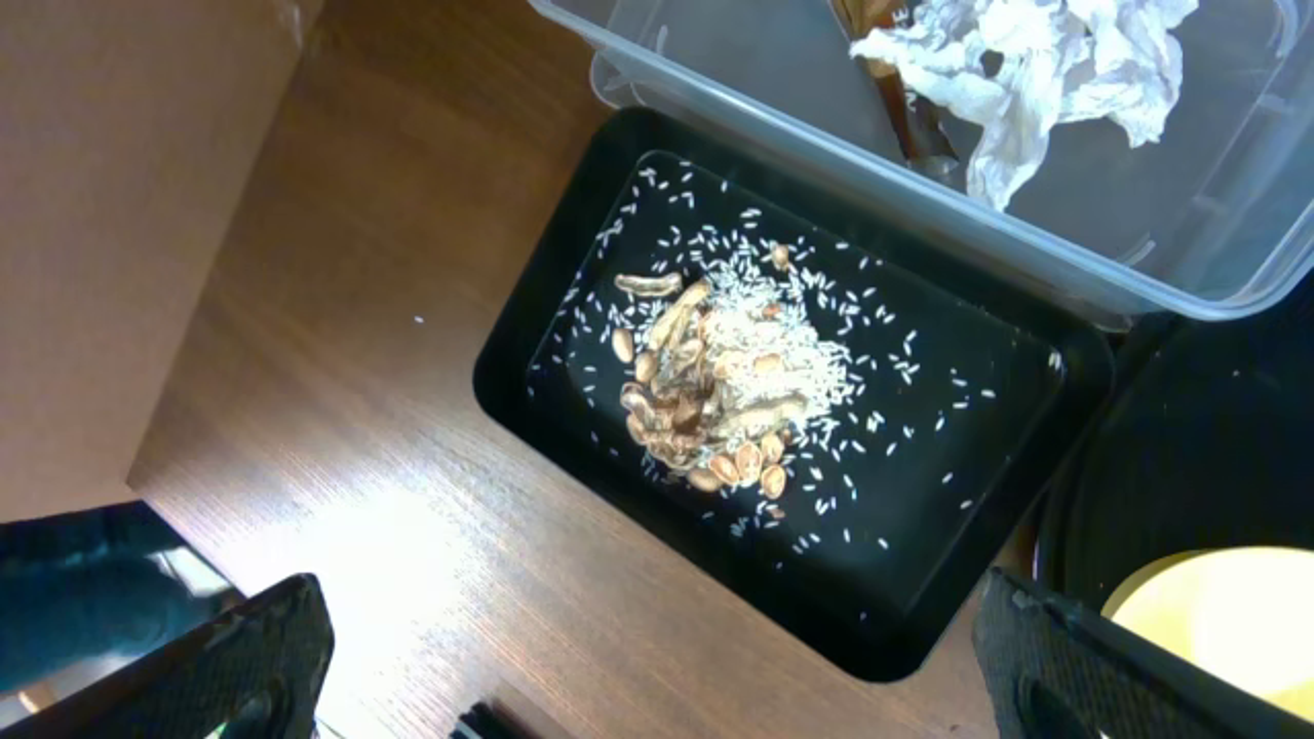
From the image, the width of the black tray at pixel (x=865, y=594) is estimated at 19.9 centimetres.
Measured along its longest side, the black tray at pixel (x=865, y=594) is about 28.2 centimetres.
